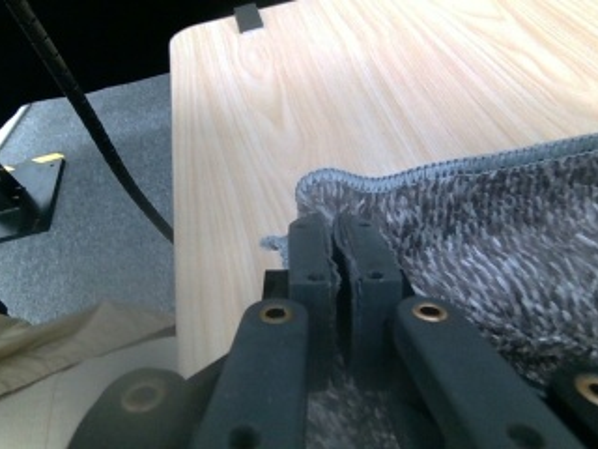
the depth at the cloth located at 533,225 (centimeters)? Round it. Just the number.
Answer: 16
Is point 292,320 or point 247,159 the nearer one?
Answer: point 292,320
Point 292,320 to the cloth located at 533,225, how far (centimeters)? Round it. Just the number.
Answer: 13
